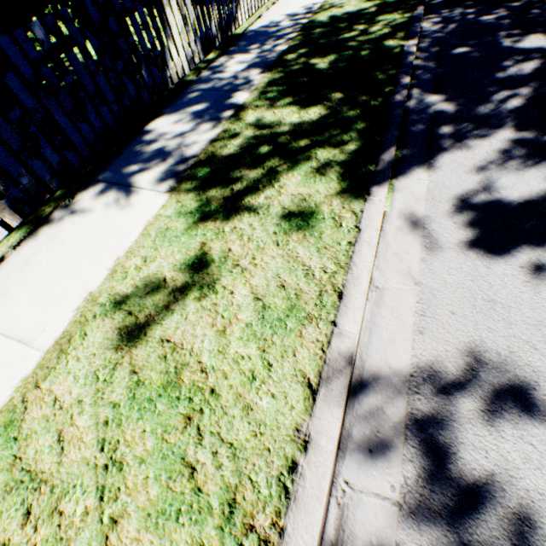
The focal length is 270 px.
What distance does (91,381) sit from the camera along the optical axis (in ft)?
6.02

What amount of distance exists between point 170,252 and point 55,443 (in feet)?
4.87

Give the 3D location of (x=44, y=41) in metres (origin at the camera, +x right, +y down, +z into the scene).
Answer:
(-2.31, -2.34, 2.76)

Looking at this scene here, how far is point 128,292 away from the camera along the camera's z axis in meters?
2.21

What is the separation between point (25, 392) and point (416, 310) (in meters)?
2.78

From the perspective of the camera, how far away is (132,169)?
3203mm

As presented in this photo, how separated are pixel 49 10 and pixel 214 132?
1098cm

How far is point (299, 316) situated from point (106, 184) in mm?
2709

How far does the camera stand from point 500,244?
2217mm

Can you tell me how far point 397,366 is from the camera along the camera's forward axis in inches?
70.5

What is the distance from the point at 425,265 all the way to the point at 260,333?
1421mm

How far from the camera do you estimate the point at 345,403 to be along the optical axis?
1704 millimetres

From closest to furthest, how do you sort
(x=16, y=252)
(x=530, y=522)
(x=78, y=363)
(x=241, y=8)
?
(x=530, y=522) → (x=78, y=363) → (x=16, y=252) → (x=241, y=8)

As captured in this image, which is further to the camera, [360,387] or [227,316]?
[227,316]

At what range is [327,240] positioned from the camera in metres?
2.29

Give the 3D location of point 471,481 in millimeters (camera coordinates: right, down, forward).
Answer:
(1042, 1096, 1435)

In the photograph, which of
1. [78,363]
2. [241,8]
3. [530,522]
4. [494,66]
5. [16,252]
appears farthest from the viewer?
[241,8]

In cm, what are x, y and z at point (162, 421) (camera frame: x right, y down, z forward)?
(-67, 90, 165)

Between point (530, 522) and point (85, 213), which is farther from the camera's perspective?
point (85, 213)

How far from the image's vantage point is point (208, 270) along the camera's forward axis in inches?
88.6

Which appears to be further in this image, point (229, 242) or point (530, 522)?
point (229, 242)

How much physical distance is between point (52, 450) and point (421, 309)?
2548 mm

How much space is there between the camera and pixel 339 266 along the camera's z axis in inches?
83.8
